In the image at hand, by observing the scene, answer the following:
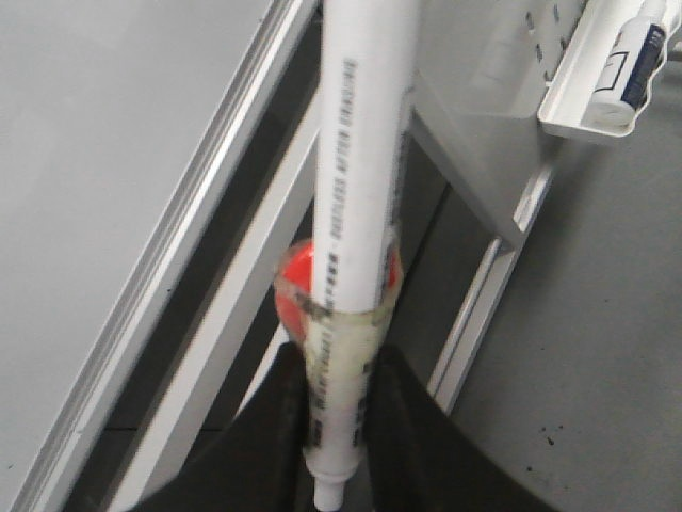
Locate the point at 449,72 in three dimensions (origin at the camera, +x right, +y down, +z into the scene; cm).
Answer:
(6.9, -10.5, 34.0)

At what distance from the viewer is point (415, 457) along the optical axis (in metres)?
0.07

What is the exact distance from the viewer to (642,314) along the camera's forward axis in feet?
2.69

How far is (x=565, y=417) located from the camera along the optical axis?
0.82m

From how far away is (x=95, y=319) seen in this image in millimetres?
191

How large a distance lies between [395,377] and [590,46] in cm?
52.5

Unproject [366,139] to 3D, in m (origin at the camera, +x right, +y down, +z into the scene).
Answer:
(0.004, -0.014, 0.076)

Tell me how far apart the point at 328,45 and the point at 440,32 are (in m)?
0.27

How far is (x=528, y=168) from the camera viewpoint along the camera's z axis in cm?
53.9

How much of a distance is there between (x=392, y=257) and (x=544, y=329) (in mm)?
866

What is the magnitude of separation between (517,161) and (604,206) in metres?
0.48

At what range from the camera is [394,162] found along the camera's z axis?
0.263ft

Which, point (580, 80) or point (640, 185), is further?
point (640, 185)

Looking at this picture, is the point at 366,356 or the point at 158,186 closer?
the point at 366,356

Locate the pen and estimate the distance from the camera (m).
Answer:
[357,160], 0.078 m

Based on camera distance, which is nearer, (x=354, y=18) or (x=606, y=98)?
(x=354, y=18)

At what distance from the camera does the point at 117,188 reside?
187mm

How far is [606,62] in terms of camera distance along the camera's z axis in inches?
19.56

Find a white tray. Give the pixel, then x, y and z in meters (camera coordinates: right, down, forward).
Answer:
(575, 88), at (0.226, -0.141, 0.512)
